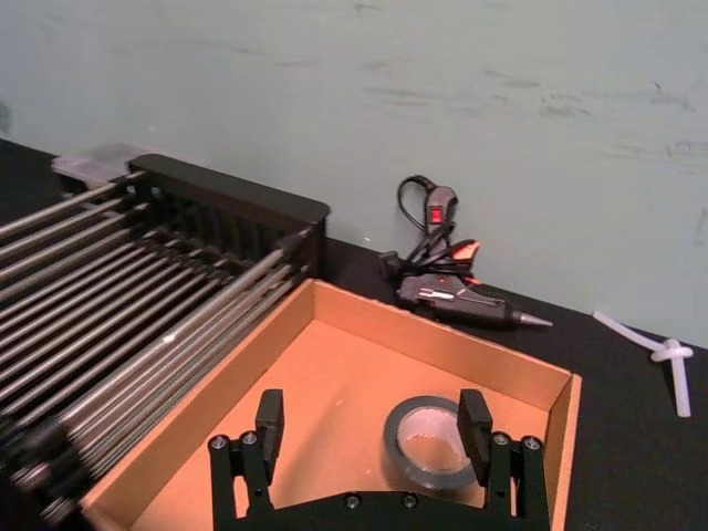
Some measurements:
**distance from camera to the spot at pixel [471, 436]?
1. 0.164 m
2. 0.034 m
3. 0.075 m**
1

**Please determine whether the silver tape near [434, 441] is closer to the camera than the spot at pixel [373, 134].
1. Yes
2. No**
1

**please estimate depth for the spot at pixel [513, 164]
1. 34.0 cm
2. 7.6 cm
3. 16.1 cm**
1

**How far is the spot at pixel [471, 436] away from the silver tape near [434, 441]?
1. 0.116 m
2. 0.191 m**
1

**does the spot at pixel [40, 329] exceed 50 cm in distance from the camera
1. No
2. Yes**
1

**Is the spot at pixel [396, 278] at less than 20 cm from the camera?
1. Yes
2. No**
2

